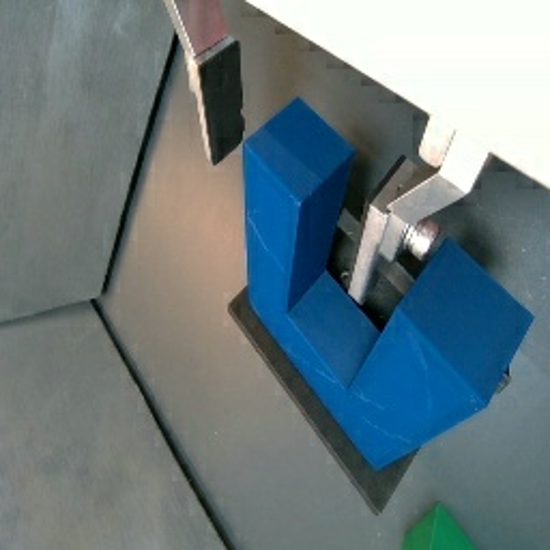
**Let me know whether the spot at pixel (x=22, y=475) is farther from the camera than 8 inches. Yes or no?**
Yes

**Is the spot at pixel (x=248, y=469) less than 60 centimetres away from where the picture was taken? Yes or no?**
Yes

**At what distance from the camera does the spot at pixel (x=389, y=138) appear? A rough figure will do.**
~18 centimetres

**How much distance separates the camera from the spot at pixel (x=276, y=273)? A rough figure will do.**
~16 centimetres

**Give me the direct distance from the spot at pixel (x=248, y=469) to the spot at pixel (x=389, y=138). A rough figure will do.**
~21 centimetres

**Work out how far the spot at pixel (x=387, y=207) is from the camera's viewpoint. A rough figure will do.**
~11 centimetres

